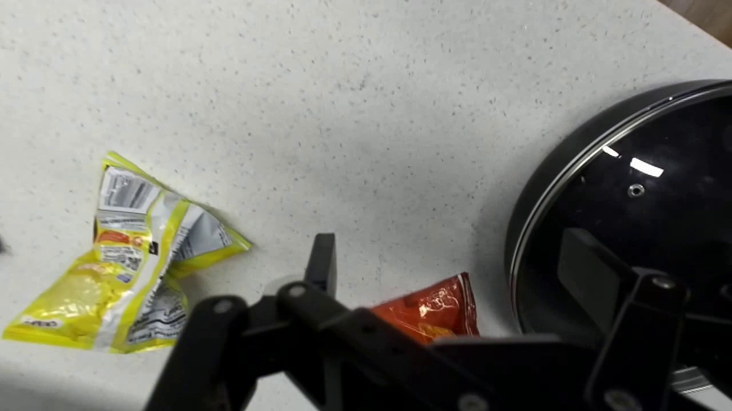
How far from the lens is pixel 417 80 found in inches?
12.42

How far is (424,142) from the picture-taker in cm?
33.7

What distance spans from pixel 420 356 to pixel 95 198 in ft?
1.177

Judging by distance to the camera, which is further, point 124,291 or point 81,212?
point 81,212

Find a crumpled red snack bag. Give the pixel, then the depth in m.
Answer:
[434, 308], 0.380 m

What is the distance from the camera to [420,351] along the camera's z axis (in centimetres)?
8.2

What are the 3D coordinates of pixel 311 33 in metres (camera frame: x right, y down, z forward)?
(-0.042, -0.120, 0.299)

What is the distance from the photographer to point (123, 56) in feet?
0.987

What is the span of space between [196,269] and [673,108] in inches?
14.42

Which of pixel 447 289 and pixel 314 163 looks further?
pixel 447 289

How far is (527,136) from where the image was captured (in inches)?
13.31

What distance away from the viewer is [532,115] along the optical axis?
0.331 m

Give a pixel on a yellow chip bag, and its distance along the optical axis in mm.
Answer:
[138, 250], 309 mm

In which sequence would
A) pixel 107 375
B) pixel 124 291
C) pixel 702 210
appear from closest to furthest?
1. pixel 124 291
2. pixel 702 210
3. pixel 107 375

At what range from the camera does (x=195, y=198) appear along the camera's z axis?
350 millimetres

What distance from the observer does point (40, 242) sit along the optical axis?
1.190 ft

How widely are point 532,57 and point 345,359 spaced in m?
0.293

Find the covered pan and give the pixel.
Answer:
(629, 137)

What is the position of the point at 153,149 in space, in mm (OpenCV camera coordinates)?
(-171, -41, 331)

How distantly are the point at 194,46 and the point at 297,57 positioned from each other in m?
0.073
